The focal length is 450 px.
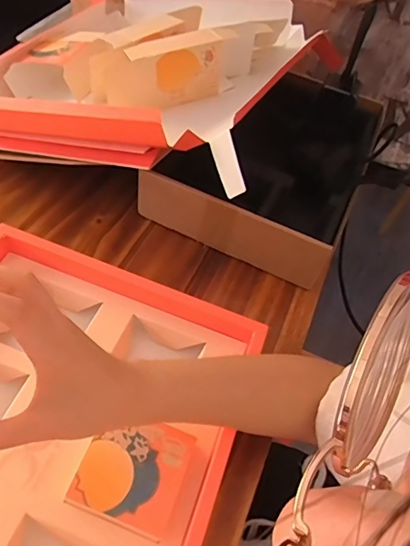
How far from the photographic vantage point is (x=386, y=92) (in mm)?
918

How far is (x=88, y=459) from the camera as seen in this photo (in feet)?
1.243

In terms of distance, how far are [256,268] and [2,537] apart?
0.395 meters

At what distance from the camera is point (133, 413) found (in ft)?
1.046

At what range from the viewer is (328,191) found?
61.2cm

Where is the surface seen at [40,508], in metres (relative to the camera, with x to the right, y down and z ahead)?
(-0.137, 0.196, 0.375)

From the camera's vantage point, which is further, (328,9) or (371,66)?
(371,66)

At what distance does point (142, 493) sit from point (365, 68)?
0.970m

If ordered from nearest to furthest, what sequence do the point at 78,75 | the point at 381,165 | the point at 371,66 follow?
the point at 78,75 → the point at 381,165 → the point at 371,66

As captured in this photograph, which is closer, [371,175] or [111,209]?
[111,209]

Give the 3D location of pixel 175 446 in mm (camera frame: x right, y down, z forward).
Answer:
(-26, 153, 398)

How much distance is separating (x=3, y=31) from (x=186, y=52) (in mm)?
1485

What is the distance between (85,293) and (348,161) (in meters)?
0.396

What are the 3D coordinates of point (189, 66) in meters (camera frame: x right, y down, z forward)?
(-0.019, -0.251, 0.546)

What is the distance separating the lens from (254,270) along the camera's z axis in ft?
1.962

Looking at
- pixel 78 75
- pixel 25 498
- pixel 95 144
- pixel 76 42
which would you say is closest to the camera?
pixel 25 498

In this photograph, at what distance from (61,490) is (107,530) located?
0.167 feet

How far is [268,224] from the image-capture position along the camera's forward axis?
0.532 meters

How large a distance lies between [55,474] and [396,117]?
84.7cm

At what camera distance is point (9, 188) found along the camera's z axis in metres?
0.629

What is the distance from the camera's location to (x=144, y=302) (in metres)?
0.499

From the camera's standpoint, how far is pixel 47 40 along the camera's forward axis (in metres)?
0.690
